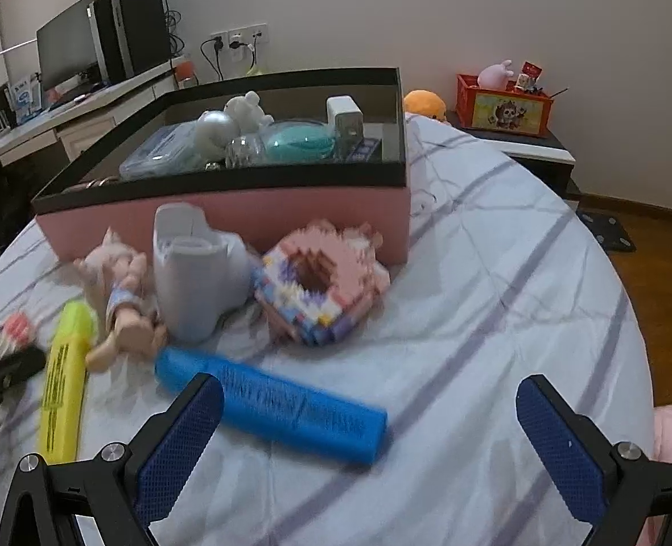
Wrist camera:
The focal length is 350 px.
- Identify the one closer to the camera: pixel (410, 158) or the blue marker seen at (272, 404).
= blue marker seen at (272, 404)
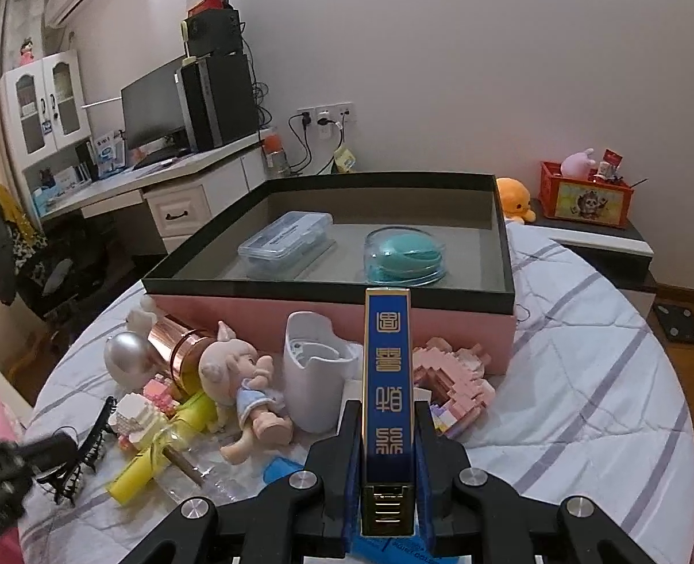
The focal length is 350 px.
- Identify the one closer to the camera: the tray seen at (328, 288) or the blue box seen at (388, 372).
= blue box
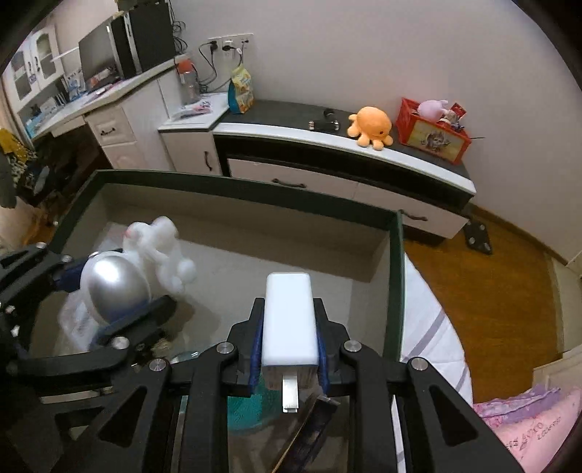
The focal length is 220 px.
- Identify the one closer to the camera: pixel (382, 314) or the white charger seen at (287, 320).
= white charger seen at (287, 320)
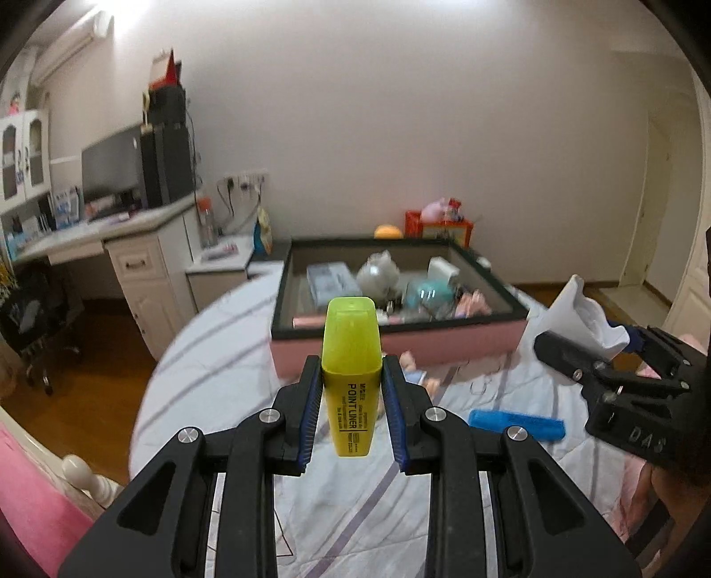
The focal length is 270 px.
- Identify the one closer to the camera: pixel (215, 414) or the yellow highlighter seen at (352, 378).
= yellow highlighter seen at (352, 378)
